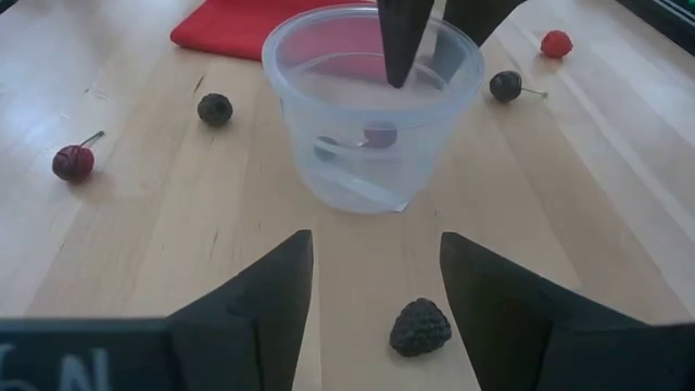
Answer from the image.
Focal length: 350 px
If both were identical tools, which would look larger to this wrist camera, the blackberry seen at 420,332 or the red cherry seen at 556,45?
The blackberry.

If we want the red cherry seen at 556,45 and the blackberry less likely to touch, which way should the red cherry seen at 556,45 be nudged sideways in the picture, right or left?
Right.

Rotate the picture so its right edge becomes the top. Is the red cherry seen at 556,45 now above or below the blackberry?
Above.

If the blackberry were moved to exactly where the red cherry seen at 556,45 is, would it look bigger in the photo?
No.

